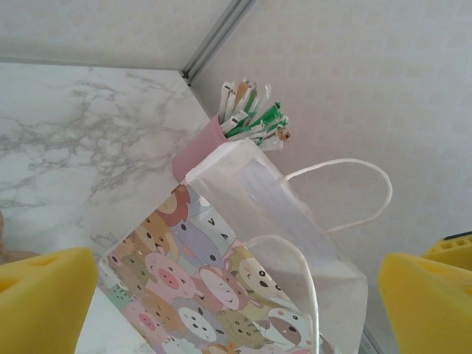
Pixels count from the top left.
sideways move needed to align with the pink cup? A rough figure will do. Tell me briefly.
About 5 cm left.
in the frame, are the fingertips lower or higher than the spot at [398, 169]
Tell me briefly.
In the frame, the fingertips appear lower than the spot at [398, 169].
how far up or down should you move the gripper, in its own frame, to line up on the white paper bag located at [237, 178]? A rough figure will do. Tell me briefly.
It's 10 cm down.
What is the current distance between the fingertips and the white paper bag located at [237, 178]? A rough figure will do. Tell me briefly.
Roughly 25 cm.
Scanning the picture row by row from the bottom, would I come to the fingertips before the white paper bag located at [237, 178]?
Yes.
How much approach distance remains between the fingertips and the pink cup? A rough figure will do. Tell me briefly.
It's 41 cm.
